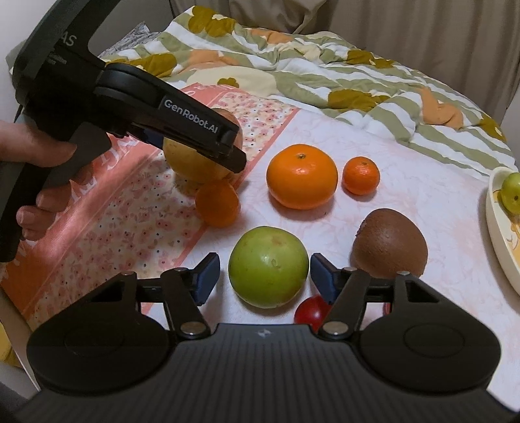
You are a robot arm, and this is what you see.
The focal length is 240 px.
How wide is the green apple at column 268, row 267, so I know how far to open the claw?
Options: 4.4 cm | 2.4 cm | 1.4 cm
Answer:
4.4 cm
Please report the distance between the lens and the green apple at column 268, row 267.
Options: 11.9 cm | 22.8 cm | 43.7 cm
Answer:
11.9 cm
